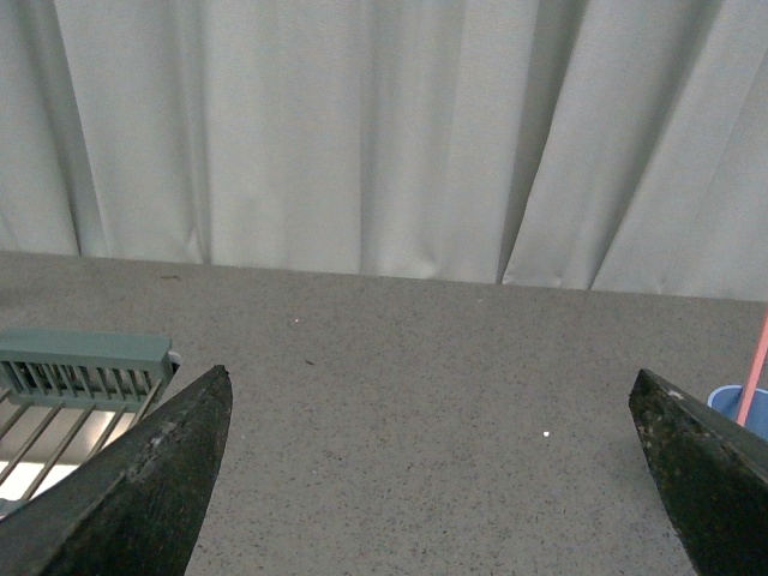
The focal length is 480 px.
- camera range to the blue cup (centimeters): 34.9
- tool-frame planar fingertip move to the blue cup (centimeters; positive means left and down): -24.4, +17.0
